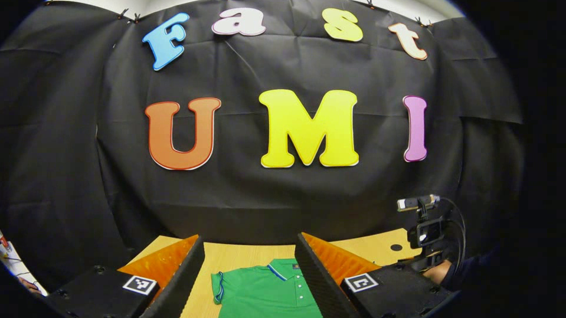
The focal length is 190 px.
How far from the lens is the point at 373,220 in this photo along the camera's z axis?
25.70 inches

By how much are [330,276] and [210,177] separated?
1.974ft

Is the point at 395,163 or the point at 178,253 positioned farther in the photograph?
the point at 395,163

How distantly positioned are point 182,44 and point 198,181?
26.97 inches

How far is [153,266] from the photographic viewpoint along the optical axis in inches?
2.95

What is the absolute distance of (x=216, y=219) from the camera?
618mm

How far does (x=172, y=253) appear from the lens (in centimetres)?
9.7

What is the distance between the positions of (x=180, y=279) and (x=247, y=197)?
56.1cm

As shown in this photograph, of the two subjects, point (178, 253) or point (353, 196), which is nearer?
point (178, 253)

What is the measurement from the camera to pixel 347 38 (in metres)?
0.640

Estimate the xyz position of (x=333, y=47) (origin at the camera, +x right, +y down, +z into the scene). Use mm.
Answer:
(234, -526, 647)

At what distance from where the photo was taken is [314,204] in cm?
63.4

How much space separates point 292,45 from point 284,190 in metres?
0.637

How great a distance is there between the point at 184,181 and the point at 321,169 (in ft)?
1.586

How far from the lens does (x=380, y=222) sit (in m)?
0.653

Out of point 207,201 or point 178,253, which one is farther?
point 207,201

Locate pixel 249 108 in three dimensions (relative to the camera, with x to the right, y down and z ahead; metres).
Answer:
(-0.112, -0.197, 0.622)

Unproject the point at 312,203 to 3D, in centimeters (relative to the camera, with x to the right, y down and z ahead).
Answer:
(10.5, 17.2, 63.2)

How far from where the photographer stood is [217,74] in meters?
0.622

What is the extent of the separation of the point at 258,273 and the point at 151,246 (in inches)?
16.85

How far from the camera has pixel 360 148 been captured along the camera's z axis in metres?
0.642
